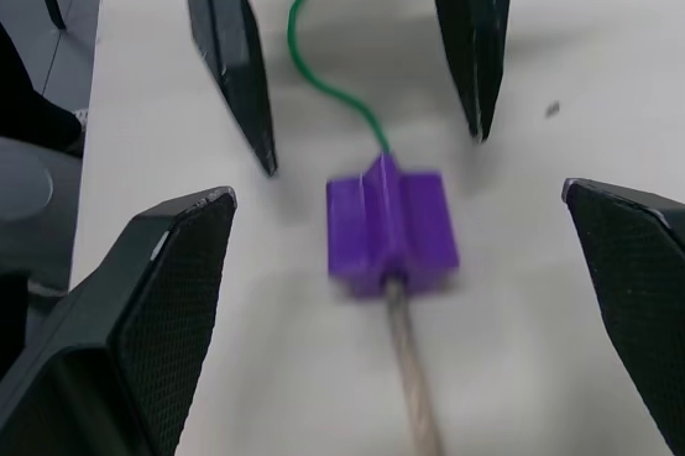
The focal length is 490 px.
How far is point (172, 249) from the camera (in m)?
0.07
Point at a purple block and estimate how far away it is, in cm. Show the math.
Location: (388, 223)
Endpoints: (328, 227), (449, 219)
Span in the image = sqrt((449 - 328)^2 + (227 - 219)^2) = 121 px
Actual span ≈ 3.5 cm
Depth = focal length * actual span / span in the image = 490 * 3.5 / 121 = 14.2 cm
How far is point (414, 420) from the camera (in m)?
0.12
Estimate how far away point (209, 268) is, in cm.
8.8
